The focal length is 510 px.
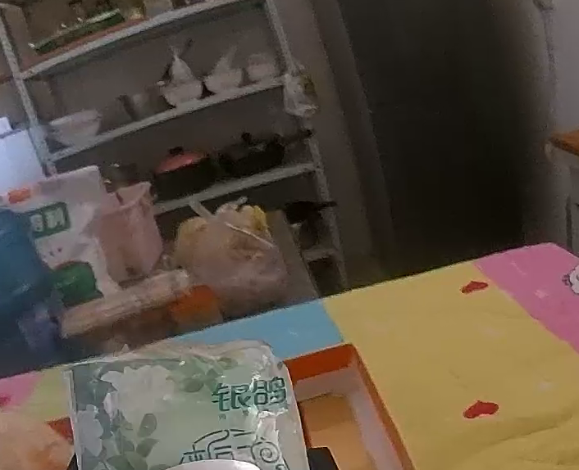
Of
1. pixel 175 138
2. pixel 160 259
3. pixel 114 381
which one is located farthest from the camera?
pixel 175 138

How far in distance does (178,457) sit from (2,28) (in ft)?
6.468

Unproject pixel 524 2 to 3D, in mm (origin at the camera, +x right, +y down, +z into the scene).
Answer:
(895, -894, 1608)

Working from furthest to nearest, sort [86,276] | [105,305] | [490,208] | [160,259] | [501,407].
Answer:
[490,208] > [160,259] > [86,276] > [105,305] > [501,407]

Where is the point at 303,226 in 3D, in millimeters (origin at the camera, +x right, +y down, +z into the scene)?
(52, -33, 1933)

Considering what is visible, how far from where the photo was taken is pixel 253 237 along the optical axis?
3.494ft

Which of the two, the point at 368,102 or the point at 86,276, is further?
the point at 368,102

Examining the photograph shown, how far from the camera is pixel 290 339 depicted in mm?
361

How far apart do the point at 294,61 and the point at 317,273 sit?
32.79 inches

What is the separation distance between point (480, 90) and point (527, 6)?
40.6 centimetres

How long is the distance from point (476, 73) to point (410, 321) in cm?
159.3

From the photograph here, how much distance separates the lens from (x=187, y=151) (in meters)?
2.045

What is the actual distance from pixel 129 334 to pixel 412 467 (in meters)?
0.862

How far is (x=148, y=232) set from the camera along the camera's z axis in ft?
4.715

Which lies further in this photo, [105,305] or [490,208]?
[490,208]

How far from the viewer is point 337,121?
6.956 feet

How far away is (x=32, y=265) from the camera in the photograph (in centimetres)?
94.9

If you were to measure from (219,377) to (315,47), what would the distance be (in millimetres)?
2130

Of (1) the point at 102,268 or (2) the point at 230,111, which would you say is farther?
(2) the point at 230,111

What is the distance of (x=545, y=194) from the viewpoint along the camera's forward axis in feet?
6.101

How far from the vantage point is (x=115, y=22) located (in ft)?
5.612

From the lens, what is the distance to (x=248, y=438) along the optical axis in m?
0.101

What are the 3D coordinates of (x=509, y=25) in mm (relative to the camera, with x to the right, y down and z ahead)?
(881, -848, 1746)
